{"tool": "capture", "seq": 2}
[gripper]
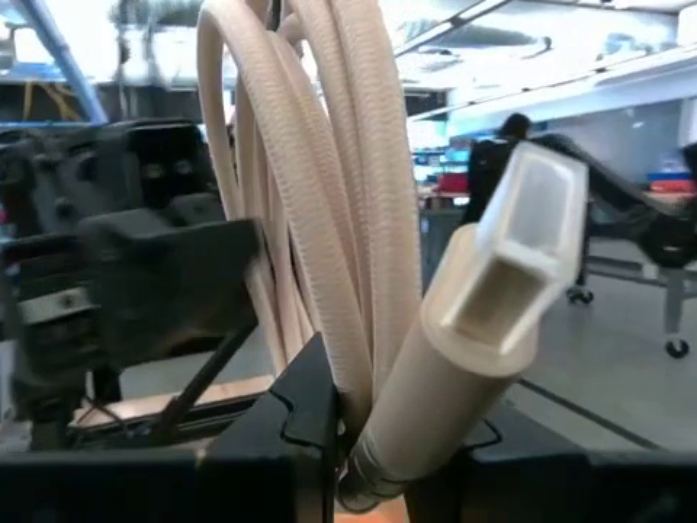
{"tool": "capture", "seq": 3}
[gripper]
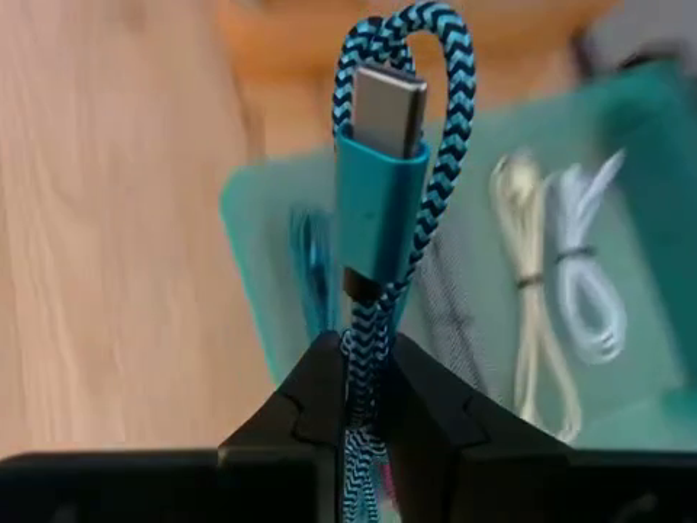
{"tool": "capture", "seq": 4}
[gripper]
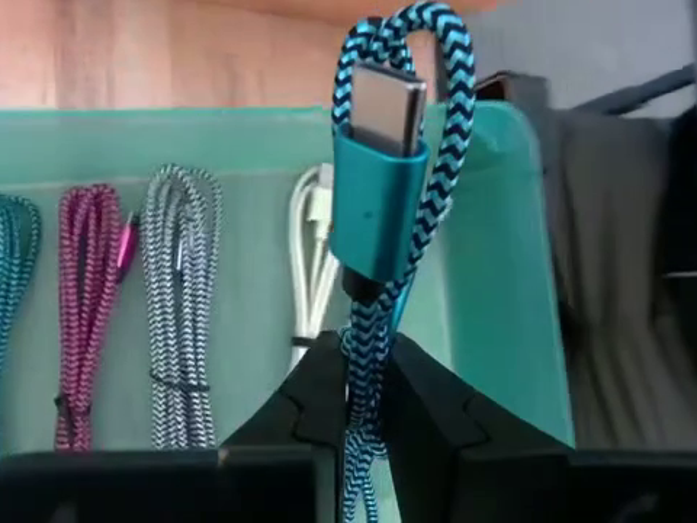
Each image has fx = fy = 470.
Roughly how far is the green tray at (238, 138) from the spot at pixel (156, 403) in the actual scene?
approx. 0.11 meters
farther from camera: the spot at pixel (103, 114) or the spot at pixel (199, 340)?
the spot at pixel (199, 340)
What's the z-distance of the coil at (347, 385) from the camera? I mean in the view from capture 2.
approx. 0.08 meters
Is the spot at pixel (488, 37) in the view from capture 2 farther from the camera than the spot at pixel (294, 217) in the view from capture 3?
yep
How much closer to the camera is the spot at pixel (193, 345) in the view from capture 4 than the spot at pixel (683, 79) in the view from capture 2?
4.89 meters
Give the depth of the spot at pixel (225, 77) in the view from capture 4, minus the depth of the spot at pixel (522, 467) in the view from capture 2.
0.16 meters
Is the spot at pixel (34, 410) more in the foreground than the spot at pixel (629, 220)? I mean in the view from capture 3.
yep
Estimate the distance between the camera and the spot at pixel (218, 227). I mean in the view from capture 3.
approx. 0.28 meters
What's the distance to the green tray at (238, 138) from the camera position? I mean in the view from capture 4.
approx. 0.18 meters
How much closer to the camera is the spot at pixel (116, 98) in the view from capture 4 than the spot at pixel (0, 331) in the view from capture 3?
0.05 meters
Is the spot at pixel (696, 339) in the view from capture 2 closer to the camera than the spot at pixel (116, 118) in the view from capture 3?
nope
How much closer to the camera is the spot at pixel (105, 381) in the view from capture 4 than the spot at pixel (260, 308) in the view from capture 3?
0.08 meters
